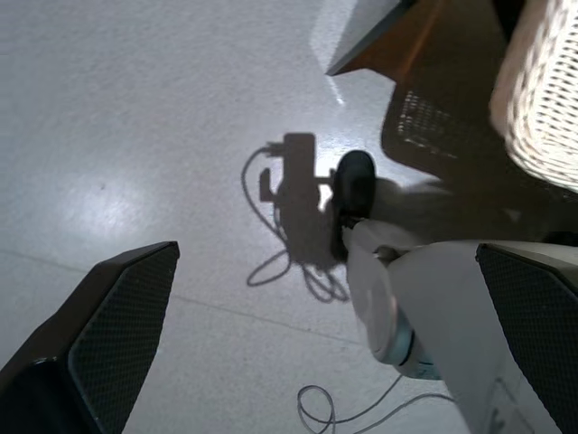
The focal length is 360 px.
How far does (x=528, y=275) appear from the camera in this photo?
0.095 meters

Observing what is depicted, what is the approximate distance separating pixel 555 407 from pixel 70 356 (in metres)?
0.106

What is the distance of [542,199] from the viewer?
54.8 centimetres

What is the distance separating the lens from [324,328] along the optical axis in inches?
22.30

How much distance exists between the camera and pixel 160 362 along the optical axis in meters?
0.590

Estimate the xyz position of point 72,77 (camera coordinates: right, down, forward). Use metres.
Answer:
(-0.330, -0.225, 0.542)

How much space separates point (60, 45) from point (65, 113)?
0.333 feet

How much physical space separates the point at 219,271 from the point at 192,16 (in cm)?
38.8

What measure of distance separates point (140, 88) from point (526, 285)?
1.884 ft

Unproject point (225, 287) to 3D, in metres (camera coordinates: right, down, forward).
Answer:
(-0.096, 0.102, 0.563)

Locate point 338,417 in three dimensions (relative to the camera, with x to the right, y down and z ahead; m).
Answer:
(0.085, 0.317, 0.573)

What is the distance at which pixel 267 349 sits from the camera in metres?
0.578

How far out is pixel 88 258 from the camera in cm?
57.9

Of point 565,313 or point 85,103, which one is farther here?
point 85,103

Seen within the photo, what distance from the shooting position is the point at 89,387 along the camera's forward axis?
67 mm

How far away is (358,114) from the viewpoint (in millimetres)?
529

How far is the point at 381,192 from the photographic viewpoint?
564mm

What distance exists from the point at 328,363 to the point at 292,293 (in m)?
0.128

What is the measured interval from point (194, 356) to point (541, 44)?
0.578 metres

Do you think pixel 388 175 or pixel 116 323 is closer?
pixel 116 323

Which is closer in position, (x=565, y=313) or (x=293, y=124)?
(x=565, y=313)
